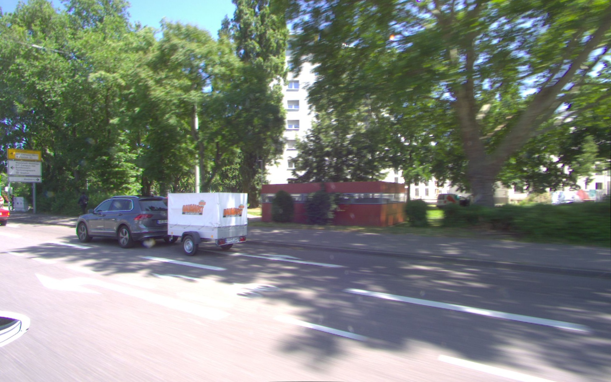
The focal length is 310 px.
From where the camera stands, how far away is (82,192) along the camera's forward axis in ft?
83.2

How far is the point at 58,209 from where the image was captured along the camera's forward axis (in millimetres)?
26313

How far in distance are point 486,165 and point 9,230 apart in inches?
864

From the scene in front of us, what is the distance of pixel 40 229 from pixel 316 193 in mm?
13884

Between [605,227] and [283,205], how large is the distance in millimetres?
12297

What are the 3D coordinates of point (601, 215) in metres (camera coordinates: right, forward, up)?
(8.32, 8.78, -0.51)

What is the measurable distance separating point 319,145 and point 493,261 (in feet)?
71.2

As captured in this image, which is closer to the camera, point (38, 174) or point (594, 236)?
point (594, 236)

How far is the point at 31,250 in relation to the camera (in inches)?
360

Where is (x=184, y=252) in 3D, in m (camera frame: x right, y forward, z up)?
(-3.51, 9.01, -1.55)

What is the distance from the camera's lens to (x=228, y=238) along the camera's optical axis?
8.17 metres

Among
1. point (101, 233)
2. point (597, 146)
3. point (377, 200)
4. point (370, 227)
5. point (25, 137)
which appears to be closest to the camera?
point (101, 233)

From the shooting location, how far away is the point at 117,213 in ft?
33.3

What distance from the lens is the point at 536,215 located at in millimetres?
9615

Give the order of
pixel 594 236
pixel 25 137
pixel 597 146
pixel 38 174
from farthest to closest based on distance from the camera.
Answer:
pixel 25 137
pixel 38 174
pixel 597 146
pixel 594 236

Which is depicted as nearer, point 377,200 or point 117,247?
point 117,247

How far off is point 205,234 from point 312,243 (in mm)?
3371

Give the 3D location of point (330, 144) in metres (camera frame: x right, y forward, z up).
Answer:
(1.89, 23.98, 3.86)

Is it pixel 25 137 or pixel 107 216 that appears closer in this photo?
pixel 107 216

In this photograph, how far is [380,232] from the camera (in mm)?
11987

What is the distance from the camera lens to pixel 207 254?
8.66 m

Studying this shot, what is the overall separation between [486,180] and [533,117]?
2657mm

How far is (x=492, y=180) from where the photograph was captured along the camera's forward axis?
41.0ft
